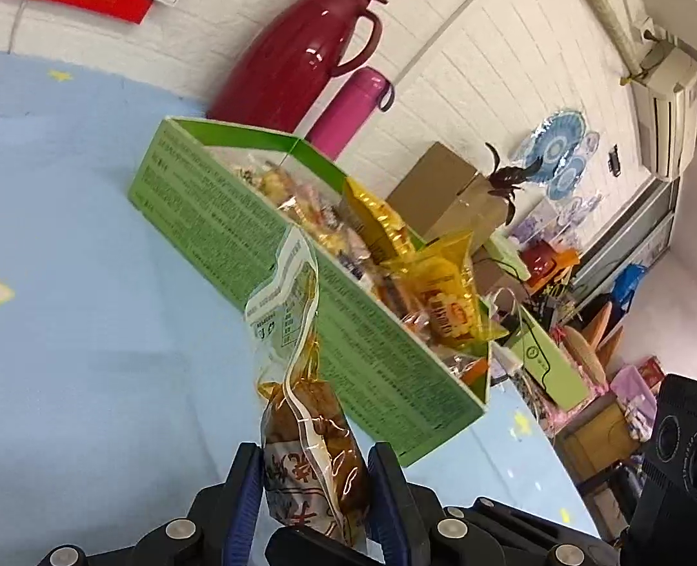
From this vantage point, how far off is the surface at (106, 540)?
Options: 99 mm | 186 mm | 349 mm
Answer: 99 mm
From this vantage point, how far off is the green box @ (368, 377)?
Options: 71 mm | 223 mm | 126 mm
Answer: 223 mm
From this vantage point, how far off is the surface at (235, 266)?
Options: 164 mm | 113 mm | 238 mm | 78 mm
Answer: 238 mm
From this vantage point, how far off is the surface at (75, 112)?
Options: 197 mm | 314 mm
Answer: 314 mm
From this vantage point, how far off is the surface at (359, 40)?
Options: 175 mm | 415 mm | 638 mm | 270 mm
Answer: 638 mm
